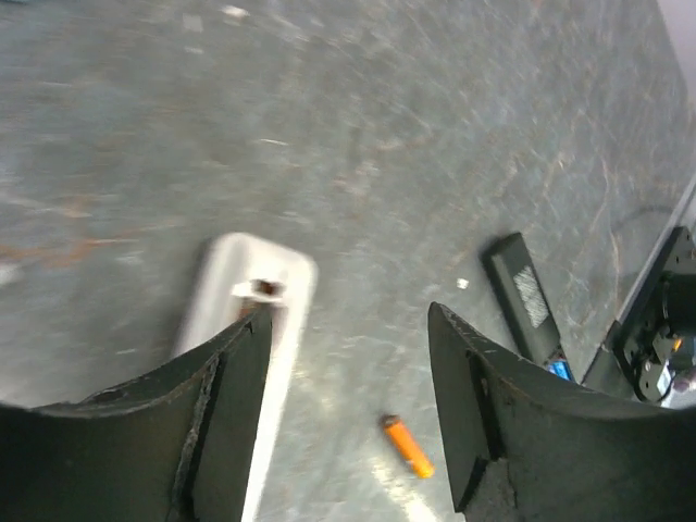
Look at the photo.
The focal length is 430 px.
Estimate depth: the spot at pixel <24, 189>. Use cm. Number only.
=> 15.8
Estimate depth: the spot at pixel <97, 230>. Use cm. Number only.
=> 17.1
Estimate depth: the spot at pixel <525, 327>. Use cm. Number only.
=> 29.6
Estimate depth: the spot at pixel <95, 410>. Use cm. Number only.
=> 6.3
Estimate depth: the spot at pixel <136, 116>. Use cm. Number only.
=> 18.1
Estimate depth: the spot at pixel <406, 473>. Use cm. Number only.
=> 24.7
